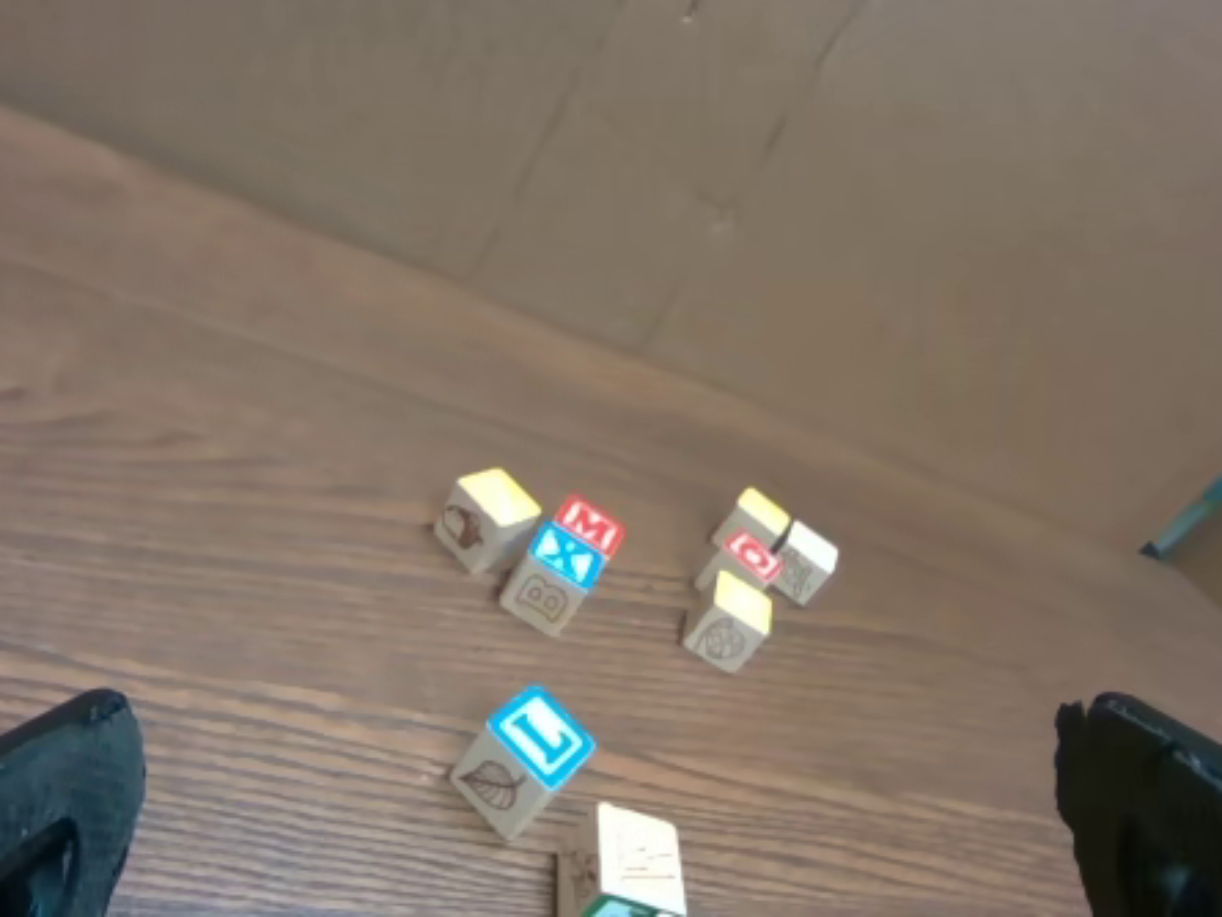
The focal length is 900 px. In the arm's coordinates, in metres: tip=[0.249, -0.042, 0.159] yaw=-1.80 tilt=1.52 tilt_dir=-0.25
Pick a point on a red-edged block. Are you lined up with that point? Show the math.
Red-edged block: pixel (583, 520)
Where the gripper would land if lowered vertically: below the picture
Gap right in the picture ≈ 0.075 m
Gap up in the picture ≈ 0.265 m
Picture right, in the arm's axes = (cos(yaw), sin(yaw)) = (cos(-1.80), sin(-1.80)) = (-0.227, -0.974)
Picture up, in the arm's axes = (-sin(yaw), cos(yaw)) = (0.974, -0.227)
Move = gap right × picture right + gap up × picture up = 0.075 × (-0.227, -0.974) + 0.265 × (0.974, -0.227) = (0.241, -0.133) m
Target = tip + move = (0.249, -0.042) + (0.241, -0.133) = (0.490, -0.175) m
Distance to move = √(0.241² + (-0.133)²) = 0.275 m
Lined up (within 0.02 m)? 0.275 ≥ 0.02, so no
